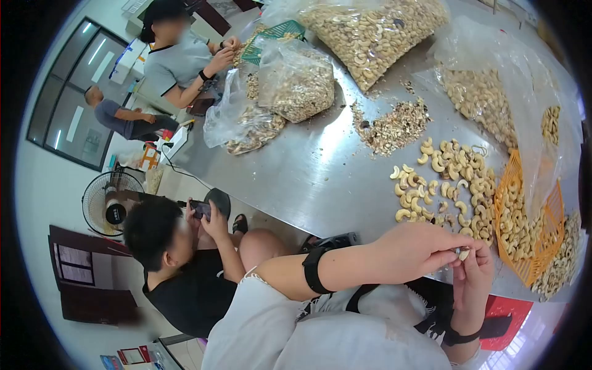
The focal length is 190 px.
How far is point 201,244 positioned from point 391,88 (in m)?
1.006

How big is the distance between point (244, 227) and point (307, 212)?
1016mm

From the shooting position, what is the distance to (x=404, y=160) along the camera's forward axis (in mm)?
316

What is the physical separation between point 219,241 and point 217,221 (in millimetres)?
76

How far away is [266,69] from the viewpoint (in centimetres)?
40.8

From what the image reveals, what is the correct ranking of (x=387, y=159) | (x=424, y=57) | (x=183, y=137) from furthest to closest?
(x=183, y=137) > (x=424, y=57) > (x=387, y=159)

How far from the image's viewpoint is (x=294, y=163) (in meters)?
0.407

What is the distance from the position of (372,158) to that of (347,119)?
106mm

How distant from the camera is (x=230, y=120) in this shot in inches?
14.41

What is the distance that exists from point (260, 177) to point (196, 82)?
0.653 metres

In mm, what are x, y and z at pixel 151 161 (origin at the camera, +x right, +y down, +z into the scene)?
(-2221, -346, 2065)

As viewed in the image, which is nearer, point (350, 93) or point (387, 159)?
point (387, 159)

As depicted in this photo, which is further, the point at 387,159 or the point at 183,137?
the point at 183,137

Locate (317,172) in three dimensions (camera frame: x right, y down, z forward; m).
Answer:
(0.025, -0.026, 0.378)

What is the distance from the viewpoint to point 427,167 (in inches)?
11.78

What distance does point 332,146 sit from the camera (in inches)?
15.00

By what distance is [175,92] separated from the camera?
24.83 inches

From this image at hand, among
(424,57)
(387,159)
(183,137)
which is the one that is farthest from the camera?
(183,137)

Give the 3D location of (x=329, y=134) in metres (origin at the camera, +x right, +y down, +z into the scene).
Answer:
(0.052, -0.109, 0.392)

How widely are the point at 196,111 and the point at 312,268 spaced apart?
884 millimetres

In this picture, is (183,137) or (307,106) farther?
(183,137)

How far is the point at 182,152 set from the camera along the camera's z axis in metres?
0.687

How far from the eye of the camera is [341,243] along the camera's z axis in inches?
10.57
